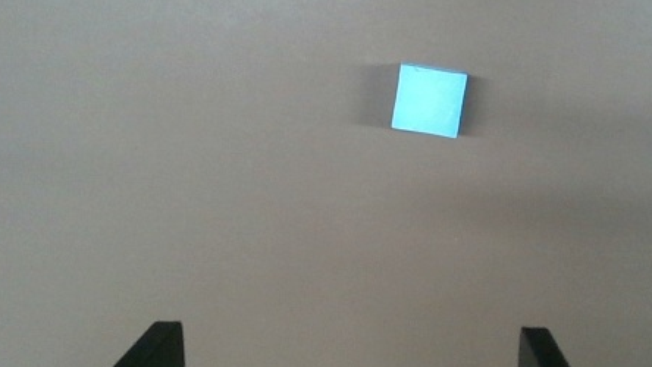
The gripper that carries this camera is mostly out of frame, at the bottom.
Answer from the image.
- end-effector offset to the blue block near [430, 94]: right 4.9cm, up 7.6cm and forward 36.2cm
